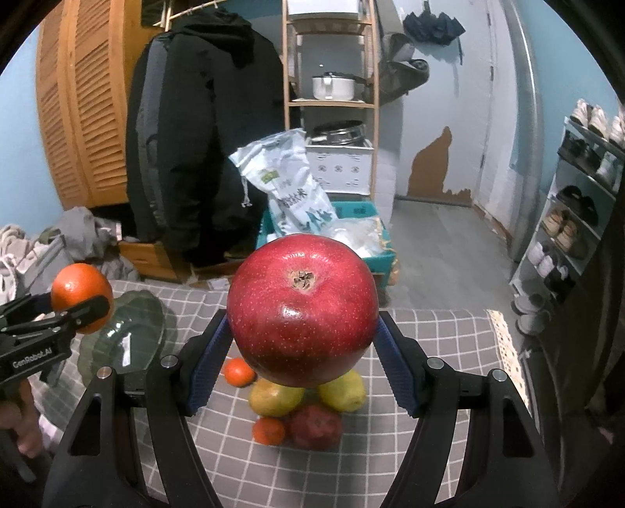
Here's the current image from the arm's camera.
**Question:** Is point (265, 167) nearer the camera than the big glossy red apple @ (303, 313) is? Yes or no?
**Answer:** no

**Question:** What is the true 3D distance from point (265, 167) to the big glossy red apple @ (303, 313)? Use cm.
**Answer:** 53.5

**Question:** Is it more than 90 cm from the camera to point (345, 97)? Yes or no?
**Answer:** no

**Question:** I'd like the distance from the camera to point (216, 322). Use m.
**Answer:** 0.097

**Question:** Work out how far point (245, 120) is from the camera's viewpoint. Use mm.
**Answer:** 588

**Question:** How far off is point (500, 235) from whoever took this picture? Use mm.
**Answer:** 1240

